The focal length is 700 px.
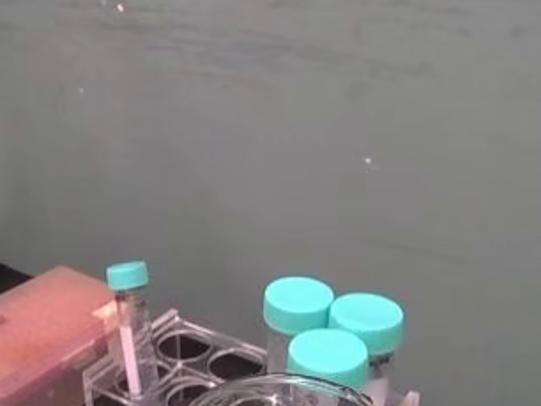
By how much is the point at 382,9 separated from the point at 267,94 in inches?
6.14

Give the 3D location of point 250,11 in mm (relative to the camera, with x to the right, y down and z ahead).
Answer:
(-21, -198, 711)

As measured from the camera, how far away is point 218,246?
33.33 inches

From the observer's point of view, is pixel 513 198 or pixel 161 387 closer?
pixel 161 387

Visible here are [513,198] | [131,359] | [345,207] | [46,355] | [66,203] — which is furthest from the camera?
[66,203]

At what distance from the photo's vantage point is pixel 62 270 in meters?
0.502

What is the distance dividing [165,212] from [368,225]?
276 millimetres

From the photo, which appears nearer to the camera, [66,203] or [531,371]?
[531,371]

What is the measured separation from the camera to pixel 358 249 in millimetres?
745

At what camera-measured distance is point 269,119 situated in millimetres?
745

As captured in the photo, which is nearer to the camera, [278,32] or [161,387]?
[161,387]

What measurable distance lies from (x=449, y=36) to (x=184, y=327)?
367 mm

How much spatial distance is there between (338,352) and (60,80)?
27.79 inches

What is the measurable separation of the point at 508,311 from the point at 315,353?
0.442 metres

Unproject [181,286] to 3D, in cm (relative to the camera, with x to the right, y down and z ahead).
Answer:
(-11.7, 10.9, 90.5)

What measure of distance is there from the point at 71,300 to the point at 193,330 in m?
0.105

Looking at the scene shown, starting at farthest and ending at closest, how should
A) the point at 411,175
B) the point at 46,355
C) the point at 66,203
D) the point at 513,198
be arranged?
the point at 66,203 > the point at 411,175 > the point at 513,198 > the point at 46,355

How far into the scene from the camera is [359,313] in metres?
0.321

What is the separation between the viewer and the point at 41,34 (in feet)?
2.890

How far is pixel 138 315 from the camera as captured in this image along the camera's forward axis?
363 mm

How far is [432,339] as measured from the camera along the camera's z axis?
2.413 ft

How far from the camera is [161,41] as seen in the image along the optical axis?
78.4cm

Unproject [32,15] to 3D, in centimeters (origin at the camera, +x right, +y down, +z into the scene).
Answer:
(-31.0, -24.6, 87.8)
